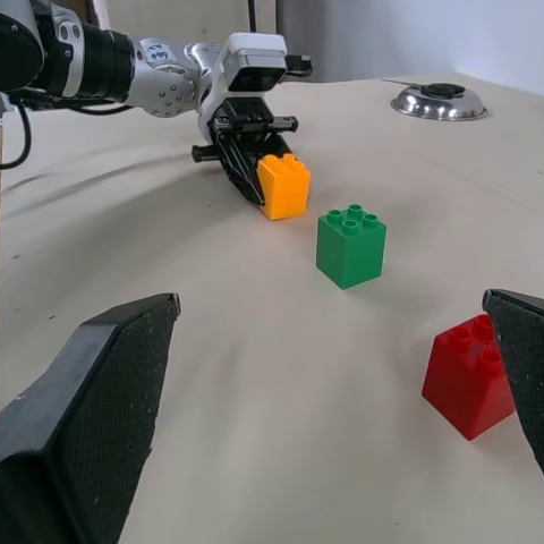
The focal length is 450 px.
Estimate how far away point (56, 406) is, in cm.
5.9
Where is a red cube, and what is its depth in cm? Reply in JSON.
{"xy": [473, 380], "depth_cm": 19.0}
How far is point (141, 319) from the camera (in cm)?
8.3
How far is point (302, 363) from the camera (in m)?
0.251
